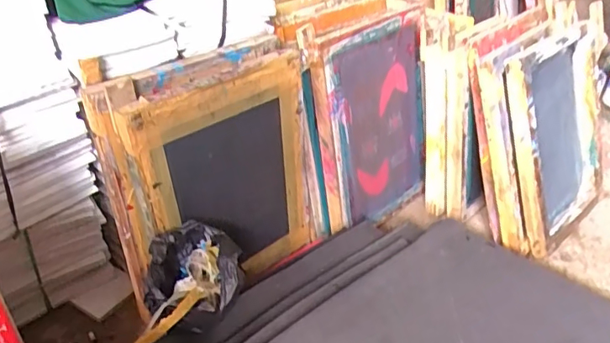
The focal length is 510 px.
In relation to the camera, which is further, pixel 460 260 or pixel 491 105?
pixel 491 105

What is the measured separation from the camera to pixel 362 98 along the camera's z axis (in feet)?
3.561

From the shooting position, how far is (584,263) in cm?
114.3

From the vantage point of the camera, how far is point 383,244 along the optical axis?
99.4 centimetres

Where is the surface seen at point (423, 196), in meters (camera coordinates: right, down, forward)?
(0.294, 0.063, 1.288)

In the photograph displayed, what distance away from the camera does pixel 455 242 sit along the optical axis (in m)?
0.958

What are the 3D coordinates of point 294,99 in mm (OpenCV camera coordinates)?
(-20, -131, 952)

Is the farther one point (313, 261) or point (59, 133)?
point (313, 261)

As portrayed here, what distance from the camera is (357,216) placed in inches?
45.00

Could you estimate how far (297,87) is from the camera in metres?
0.943

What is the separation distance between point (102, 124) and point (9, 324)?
303 millimetres

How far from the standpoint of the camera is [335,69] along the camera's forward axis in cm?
100.4

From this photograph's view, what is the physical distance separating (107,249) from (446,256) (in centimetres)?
64.9

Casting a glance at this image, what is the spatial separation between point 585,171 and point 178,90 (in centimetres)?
100.3

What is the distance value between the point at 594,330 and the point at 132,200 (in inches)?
29.66

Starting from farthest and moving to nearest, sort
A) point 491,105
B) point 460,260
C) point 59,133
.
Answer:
point 491,105, point 460,260, point 59,133

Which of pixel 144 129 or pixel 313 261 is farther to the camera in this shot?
pixel 313 261

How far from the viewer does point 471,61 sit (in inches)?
41.27

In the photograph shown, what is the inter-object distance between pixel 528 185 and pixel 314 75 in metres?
0.505

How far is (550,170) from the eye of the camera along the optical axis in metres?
1.196

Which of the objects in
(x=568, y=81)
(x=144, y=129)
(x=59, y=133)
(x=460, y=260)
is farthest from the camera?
(x=568, y=81)

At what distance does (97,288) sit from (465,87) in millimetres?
846

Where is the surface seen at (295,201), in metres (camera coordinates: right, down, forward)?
(-0.020, 0.062, 1.060)
